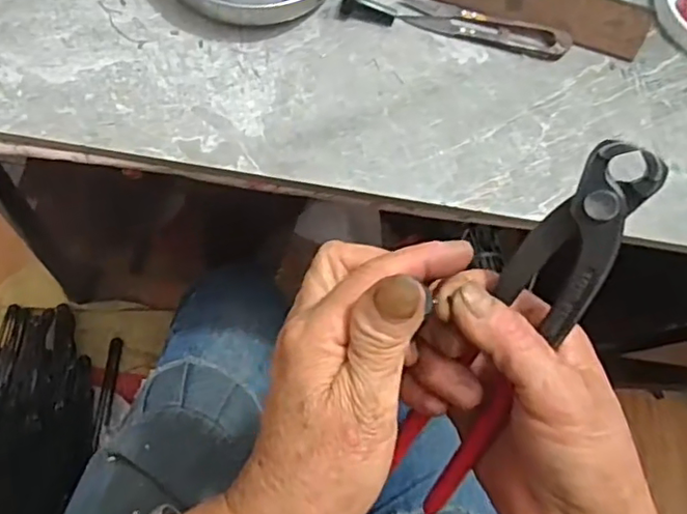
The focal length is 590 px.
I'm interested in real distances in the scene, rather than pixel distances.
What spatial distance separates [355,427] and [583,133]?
0.928 ft

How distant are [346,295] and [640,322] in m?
0.738

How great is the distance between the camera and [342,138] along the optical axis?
0.381 metres

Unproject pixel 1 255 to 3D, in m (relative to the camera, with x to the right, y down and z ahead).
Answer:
(-0.638, -0.002, 1.023)

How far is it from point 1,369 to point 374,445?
910mm

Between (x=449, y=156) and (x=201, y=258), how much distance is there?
0.710m

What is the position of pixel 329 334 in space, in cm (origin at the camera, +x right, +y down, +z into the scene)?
(-0.7, 3.0, 24.4)

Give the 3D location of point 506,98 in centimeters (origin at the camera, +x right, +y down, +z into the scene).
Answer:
(10.9, -11.1, 41.9)

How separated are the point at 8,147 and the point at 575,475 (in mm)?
342

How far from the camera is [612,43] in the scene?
0.445 meters

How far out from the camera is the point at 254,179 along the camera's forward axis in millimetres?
365

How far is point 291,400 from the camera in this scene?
9.33 inches

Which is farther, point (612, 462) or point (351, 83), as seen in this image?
point (351, 83)

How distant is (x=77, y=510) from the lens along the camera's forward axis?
46.3 centimetres

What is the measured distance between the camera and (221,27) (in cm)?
38.6

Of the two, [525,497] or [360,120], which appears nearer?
[525,497]

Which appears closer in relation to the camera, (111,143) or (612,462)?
(612,462)

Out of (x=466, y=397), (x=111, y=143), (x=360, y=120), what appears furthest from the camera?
(x=360, y=120)

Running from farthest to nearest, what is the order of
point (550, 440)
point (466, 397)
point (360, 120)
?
1. point (360, 120)
2. point (466, 397)
3. point (550, 440)

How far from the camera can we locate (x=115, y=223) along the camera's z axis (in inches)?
36.59

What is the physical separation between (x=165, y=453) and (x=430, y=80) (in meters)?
0.342

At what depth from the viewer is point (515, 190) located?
1.295 feet

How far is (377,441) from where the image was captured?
0.235 m
